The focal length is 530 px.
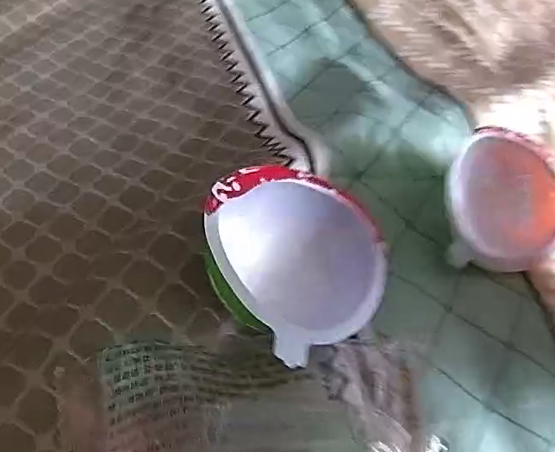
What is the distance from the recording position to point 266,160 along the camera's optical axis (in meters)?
0.201

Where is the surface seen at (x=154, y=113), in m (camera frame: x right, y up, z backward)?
(-0.051, 0.049, -0.216)

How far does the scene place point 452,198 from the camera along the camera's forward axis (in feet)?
0.575

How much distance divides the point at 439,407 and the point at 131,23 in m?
0.233

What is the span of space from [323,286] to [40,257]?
91mm

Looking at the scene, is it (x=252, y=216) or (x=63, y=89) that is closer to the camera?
(x=252, y=216)

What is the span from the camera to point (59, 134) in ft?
0.655

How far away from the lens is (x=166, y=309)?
14.2 centimetres

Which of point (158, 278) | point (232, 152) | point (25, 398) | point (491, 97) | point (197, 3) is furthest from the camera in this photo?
point (197, 3)

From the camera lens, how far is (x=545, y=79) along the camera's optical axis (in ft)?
0.895

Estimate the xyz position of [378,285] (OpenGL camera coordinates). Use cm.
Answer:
(3.1, -1.8, -16.2)

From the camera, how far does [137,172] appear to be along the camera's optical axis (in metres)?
0.192

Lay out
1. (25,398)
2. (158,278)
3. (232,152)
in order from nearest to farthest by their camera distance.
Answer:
(25,398)
(158,278)
(232,152)

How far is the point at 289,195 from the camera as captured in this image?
0.152m

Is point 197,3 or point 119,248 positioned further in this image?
point 197,3

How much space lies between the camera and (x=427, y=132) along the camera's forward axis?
0.209 meters

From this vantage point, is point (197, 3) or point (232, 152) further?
point (197, 3)

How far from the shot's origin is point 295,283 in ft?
0.466

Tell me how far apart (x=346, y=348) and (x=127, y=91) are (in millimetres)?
148

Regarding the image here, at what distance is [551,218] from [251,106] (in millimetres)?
132

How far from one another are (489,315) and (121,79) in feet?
0.599

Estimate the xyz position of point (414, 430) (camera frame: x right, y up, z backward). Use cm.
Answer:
(4.0, -5.8, -14.1)

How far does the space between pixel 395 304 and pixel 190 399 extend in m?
0.084
